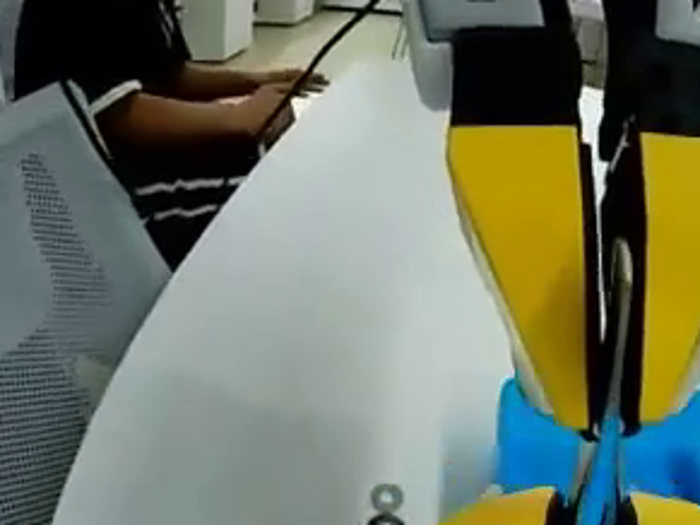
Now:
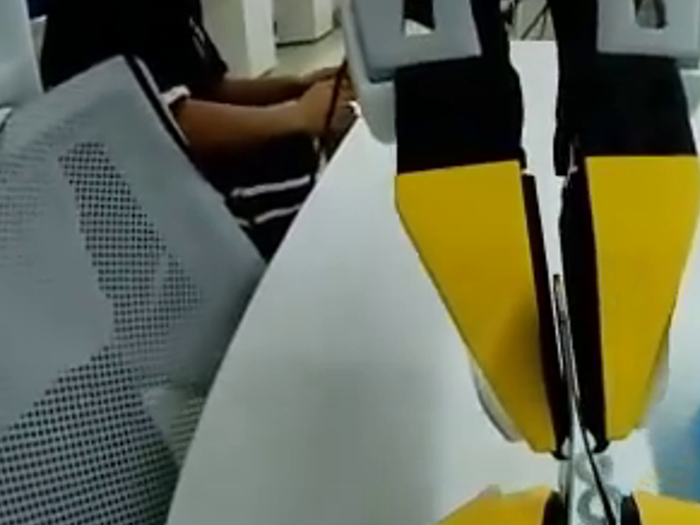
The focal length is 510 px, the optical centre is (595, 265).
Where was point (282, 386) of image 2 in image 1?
[161, 390]
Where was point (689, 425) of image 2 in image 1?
[484, 479]
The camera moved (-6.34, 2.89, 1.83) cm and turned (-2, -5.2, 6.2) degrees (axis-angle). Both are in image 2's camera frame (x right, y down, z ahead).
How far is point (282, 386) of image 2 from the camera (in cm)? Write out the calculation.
Same point in image 1: (161, 390)
Lens distortion: too large to triangulate
Estimated depth: about 20.1 cm
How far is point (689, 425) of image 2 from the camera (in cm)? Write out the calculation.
Same point in image 1: (484, 479)
Lens distortion: too large to triangulate
Estimated depth: about 21.7 cm
